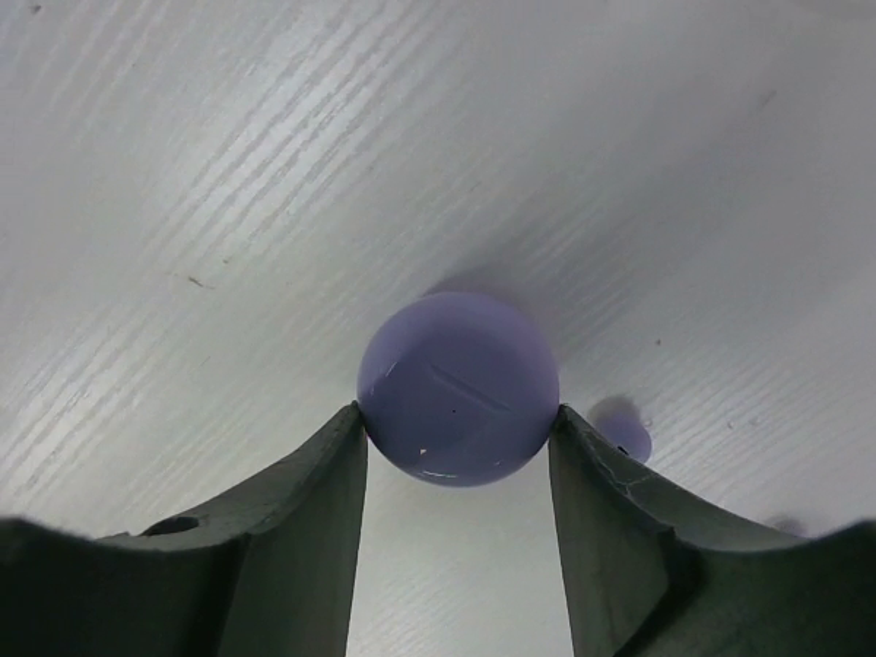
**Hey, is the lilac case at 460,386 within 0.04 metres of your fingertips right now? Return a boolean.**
True

